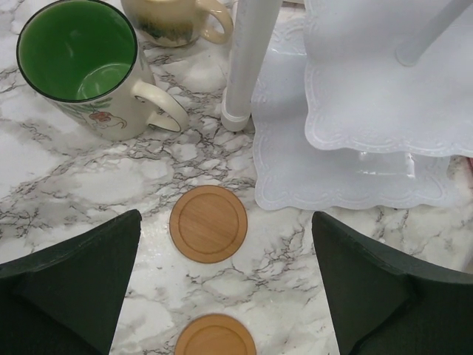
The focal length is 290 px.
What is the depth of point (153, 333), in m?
0.318
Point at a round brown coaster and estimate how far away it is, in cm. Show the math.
Position in the image: (209, 222)
Endpoints: (170, 224), (247, 224)
Apparent span = 247 - 170 = 77 px
True span: about 8.9 cm
Depth = focal length * true span / apparent span = 290 * 8.9 / 77 = 33.5 cm
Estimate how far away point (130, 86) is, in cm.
26.0
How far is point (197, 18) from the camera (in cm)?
31.9
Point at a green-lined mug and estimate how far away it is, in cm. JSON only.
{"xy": [81, 57], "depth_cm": 31.9}
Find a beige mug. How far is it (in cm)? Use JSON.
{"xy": [168, 22], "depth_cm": 30.8}
